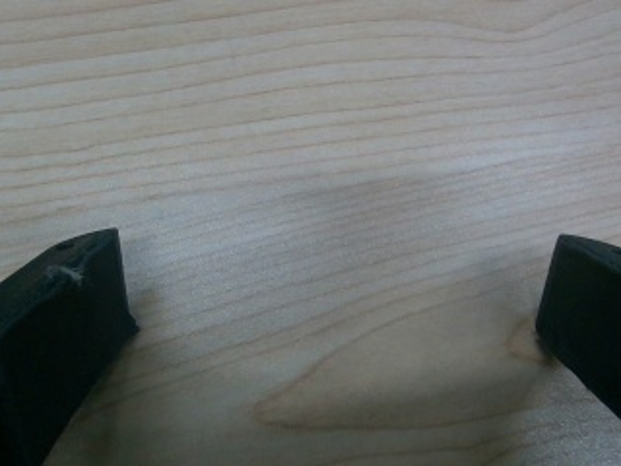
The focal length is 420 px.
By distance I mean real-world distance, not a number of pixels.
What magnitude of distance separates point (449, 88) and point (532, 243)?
0.175 ft

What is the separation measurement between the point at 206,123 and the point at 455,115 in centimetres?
7.3

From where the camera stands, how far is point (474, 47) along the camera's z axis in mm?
138

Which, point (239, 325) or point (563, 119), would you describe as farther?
point (563, 119)

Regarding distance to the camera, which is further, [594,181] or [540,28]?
[540,28]

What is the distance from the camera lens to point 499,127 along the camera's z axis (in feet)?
0.408

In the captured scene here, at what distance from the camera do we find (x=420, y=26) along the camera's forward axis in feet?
0.464

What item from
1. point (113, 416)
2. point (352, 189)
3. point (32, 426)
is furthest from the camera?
point (352, 189)

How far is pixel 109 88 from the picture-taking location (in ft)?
0.412

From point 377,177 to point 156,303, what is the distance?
0.066 metres

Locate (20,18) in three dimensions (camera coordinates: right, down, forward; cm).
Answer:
(-9.8, -7.3, 13.7)

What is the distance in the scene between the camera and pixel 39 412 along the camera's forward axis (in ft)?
0.196

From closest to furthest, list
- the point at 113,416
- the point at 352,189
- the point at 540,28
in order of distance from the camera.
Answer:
1. the point at 113,416
2. the point at 352,189
3. the point at 540,28

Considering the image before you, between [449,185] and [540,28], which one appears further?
[540,28]

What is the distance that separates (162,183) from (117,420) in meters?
0.059

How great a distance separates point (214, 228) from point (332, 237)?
0.100 feet

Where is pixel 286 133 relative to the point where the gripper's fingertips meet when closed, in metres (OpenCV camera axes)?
(-0.012, -0.036, 0.007)

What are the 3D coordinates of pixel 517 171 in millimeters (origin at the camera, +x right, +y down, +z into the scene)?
(57, -17, 118)

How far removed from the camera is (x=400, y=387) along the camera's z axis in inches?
3.65

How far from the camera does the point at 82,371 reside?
2.72 inches

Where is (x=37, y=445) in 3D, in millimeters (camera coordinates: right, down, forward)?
(-40, 31, 60)

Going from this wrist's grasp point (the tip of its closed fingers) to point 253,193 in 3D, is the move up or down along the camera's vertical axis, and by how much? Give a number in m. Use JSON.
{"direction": "up", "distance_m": 0.018}

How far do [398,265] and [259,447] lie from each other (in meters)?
0.052

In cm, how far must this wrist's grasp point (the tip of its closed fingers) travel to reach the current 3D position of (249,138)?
4.1

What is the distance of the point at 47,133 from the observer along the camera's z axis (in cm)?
11.8

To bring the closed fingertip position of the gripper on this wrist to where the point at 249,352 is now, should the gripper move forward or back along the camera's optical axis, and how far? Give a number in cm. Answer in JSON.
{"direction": "back", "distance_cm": 1.9}

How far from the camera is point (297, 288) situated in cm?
10.1
